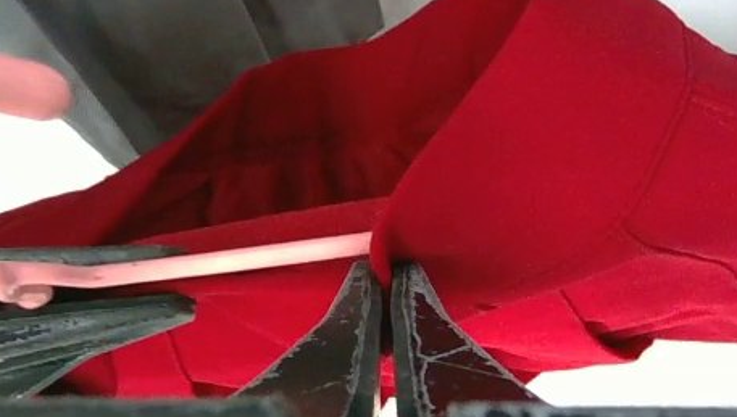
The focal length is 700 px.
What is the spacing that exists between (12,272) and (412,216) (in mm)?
78

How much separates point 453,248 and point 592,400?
31.7 centimetres

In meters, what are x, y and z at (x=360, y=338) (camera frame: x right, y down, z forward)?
(-0.001, 0.018, 0.099)

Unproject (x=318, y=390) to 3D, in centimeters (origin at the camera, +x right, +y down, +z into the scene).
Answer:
(-0.6, 2.1, 8.0)

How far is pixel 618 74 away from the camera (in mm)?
189

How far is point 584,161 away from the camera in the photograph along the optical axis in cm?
18.7

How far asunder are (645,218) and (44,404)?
185 mm

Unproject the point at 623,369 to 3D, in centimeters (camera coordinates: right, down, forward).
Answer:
(15.8, 10.0, 42.7)

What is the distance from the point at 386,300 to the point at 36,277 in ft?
0.21

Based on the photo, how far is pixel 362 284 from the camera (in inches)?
4.97

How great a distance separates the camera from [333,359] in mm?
91

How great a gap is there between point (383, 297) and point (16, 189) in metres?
0.57

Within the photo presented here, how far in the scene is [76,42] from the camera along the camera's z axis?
0.25 m

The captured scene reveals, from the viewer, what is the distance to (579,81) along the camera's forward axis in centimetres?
18.7

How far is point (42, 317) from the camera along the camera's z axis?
136 mm

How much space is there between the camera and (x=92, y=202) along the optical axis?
0.19 metres

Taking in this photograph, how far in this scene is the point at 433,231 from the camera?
0.514ft

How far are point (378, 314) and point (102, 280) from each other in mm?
58
